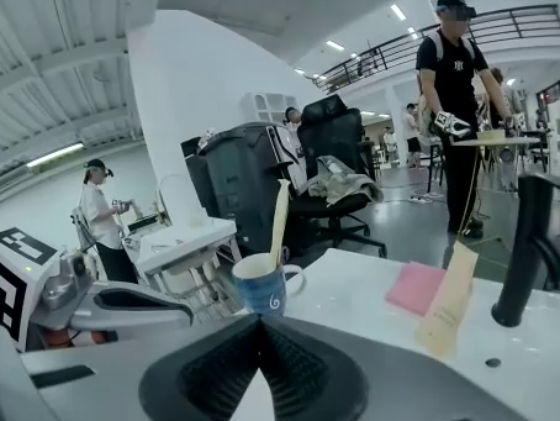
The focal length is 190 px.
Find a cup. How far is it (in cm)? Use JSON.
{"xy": [259, 283], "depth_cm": 24.5}
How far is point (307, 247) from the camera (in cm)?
148.7
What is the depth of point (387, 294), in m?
0.250
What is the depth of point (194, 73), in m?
2.024
